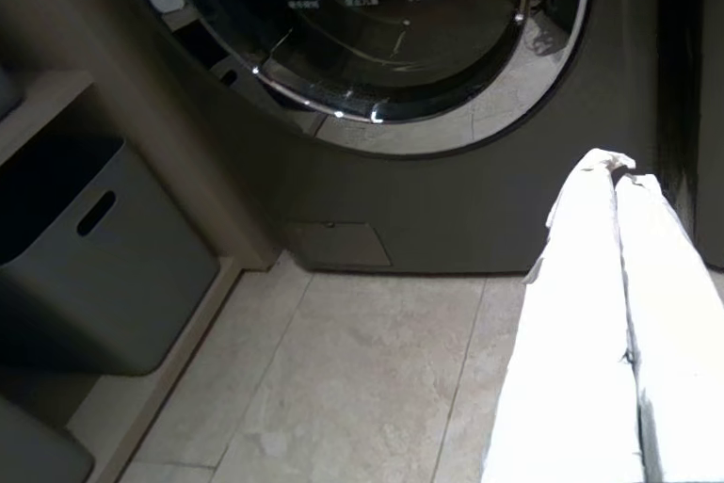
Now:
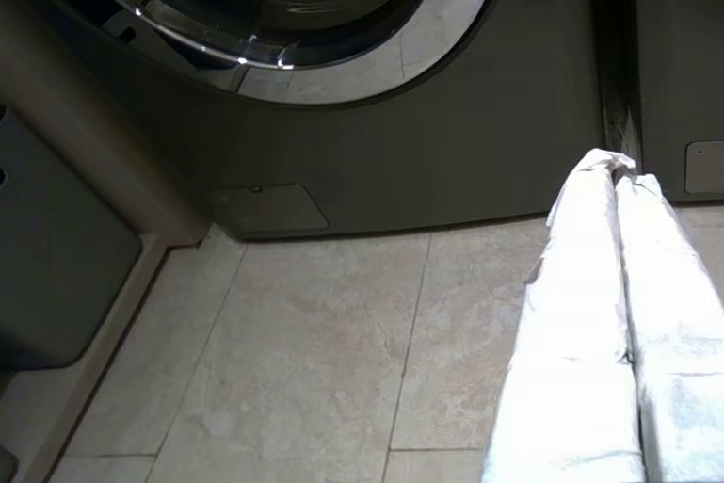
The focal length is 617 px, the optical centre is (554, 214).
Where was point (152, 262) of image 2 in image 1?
[226, 283]
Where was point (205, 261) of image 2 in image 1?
[273, 286]
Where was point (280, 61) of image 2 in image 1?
[372, 115]
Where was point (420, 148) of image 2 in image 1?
[484, 200]
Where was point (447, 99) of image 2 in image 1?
[515, 158]
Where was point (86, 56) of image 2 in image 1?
[197, 98]
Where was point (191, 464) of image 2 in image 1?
[246, 481]
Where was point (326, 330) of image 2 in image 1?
[380, 363]
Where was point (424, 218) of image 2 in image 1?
[480, 264]
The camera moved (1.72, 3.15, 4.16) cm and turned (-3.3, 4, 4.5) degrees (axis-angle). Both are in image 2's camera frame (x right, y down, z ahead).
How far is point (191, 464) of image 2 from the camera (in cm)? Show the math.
In image 1: (246, 481)
Lens distortion: small
Corrected for the turn = (246, 481) rotated by (3.3, -4, -4.5) degrees = (220, 474)
Disparity in x = 220 - 191 = 29 px
Pixels from centre = 220 - 554 = -334 px
Depth = (focal length * move right - pixels from centre * move ahead) / disparity = (617 * 1.72 - (-334) * 4.16) / 29 = (1061.24 - (-1389.44)) / 29 = 2450.68 / 29 = 84.5 cm
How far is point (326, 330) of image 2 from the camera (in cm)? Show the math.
In image 1: (380, 363)
Lens distortion: small
Corrected for the turn = (380, 363) rotated by (3.3, -4, -4.5) degrees = (346, 344)
Disparity in x = 346 - 326 = 20 px
Pixels from centre = 346 - 554 = -208 px
Depth = (focal length * move right - pixels from centre * move ahead) / disparity = (617 * 1.72 - (-208) * 4.16) / 20 = (1061.24 - (-865.28)) / 20 = 1926.52 / 20 = 96.3 cm
